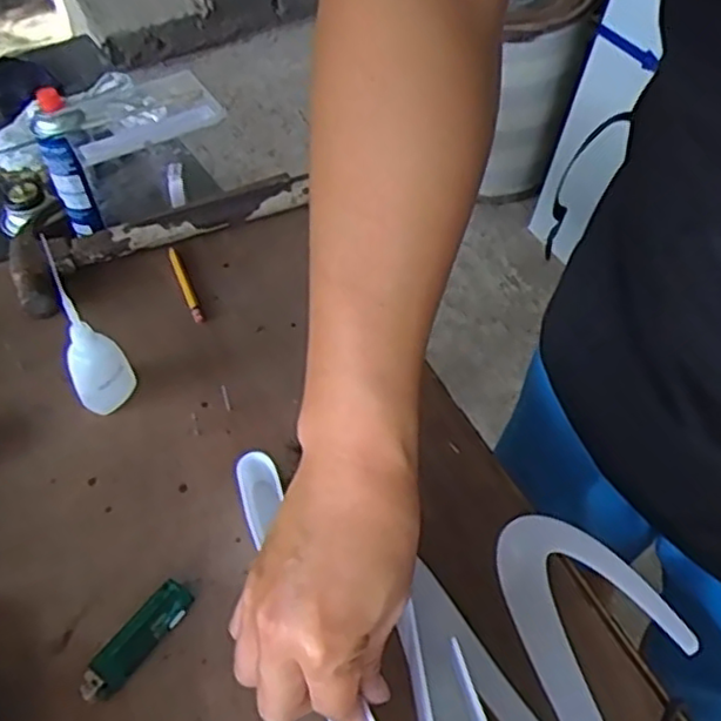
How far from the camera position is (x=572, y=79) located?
1691 millimetres

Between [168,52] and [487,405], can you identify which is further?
[168,52]

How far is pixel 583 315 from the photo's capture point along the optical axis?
1.827 feet

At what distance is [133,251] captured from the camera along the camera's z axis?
68.4 centimetres

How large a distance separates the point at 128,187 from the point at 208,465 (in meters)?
0.382

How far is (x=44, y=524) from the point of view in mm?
523

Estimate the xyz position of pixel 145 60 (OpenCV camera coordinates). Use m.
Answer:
(-0.682, -0.949, 2.372)

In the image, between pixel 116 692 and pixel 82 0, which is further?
pixel 82 0

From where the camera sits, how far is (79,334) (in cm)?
53.5

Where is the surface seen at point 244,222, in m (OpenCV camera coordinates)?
(-0.109, -0.130, 0.706)

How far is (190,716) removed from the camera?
0.439m

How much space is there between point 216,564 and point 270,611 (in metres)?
0.165

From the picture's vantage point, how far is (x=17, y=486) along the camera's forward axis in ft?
1.771

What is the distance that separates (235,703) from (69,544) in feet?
0.530

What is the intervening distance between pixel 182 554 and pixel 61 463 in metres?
0.124

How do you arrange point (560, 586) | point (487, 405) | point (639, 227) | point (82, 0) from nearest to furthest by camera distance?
1. point (639, 227)
2. point (560, 586)
3. point (487, 405)
4. point (82, 0)

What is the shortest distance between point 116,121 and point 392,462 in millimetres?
928

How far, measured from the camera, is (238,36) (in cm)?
251.4

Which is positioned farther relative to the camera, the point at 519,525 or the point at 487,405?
the point at 487,405

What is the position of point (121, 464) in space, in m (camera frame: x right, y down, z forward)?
(-0.175, 0.076, 0.550)

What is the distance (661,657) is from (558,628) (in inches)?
9.85

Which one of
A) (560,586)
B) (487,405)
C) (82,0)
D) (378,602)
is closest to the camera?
(378,602)

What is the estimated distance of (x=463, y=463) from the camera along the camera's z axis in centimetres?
53.5
